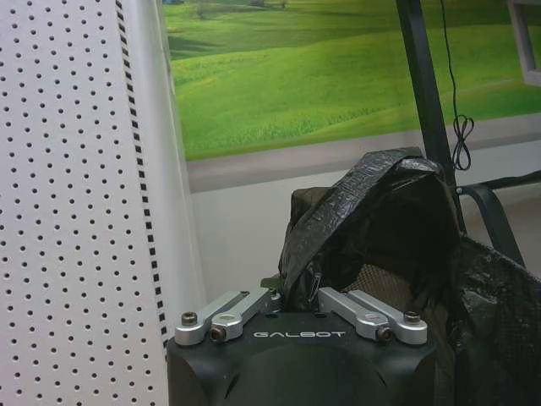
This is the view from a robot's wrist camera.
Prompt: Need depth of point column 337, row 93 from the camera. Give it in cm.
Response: 94.4 centimeters

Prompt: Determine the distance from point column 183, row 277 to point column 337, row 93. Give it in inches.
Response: 29.6 inches

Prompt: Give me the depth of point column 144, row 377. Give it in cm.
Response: 33.7 centimeters

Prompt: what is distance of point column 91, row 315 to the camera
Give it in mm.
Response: 335 millimeters

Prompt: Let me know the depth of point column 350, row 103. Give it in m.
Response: 0.946 meters

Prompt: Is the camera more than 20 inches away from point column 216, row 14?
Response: yes

